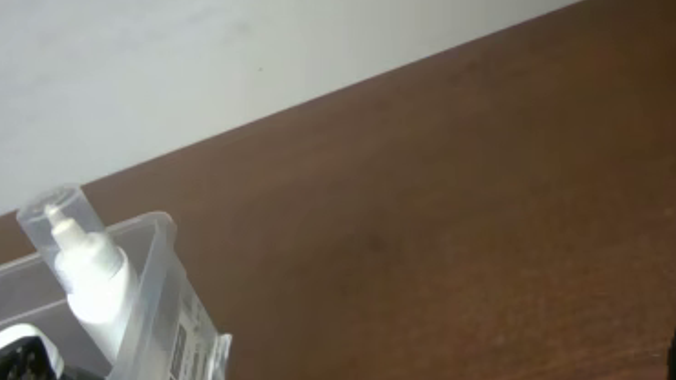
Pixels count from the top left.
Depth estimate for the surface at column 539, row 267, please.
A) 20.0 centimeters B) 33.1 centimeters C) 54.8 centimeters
B
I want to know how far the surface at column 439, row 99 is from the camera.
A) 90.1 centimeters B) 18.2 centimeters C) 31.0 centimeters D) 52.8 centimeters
D
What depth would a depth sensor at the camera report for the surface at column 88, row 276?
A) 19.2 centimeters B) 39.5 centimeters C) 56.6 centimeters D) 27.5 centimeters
D
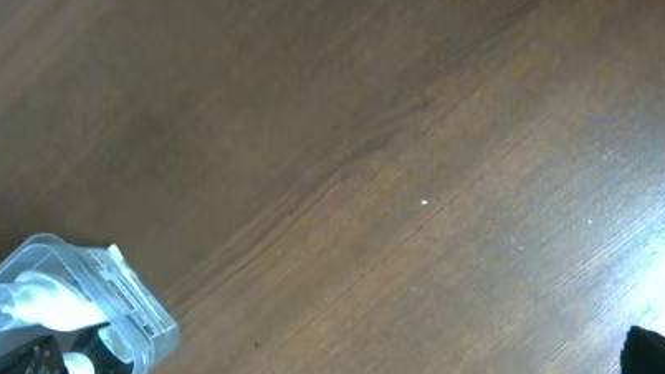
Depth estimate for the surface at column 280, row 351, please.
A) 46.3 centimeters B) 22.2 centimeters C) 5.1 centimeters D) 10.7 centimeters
A
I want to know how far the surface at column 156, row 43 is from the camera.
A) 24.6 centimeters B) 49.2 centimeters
B
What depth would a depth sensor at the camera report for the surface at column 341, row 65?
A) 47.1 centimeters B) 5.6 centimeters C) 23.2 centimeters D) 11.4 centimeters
A
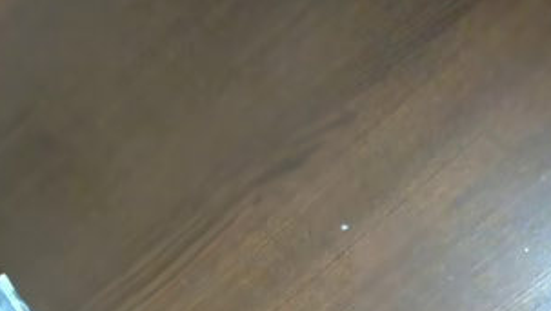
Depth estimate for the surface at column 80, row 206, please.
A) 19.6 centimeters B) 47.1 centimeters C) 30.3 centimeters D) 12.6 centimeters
B
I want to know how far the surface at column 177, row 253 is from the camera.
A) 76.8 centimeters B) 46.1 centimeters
B
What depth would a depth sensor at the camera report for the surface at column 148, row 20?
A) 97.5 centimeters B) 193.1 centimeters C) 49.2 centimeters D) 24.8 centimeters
C
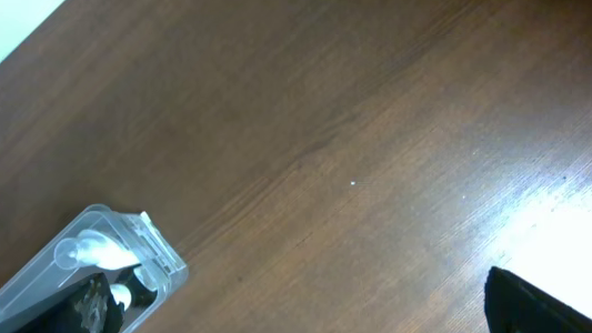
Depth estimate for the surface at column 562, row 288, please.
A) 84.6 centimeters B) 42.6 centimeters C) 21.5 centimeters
B
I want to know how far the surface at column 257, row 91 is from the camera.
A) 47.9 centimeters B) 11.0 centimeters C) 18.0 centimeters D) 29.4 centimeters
A
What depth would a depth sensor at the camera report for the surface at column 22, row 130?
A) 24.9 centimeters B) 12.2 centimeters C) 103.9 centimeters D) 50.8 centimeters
D
